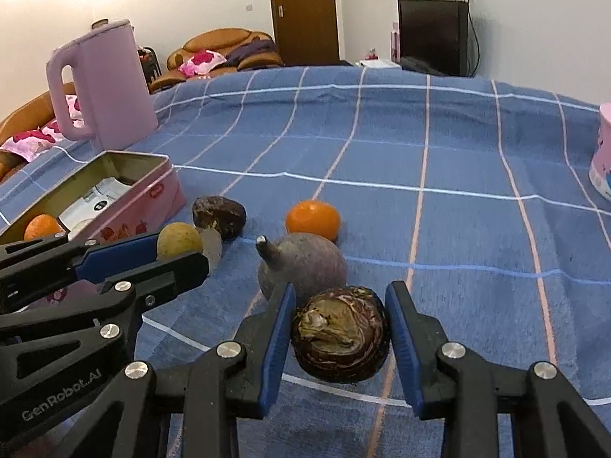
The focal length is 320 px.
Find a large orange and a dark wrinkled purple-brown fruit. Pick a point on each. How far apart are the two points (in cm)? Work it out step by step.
Large orange: at (315, 217), depth ≈ 20.8 cm
Dark wrinkled purple-brown fruit: at (340, 333), depth ≈ 9.8 cm
Gap across the image ≈ 3.8 cm
Depth gap = 20.8 - 9.8 = 11.0 cm
Distance = sqrt(gap across the image^2 + depth gap^2) = sqrt(3.8^2 + 11.0^2) = 11.6 cm
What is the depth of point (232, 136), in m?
0.40
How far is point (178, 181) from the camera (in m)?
0.27
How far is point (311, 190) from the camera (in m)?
0.28
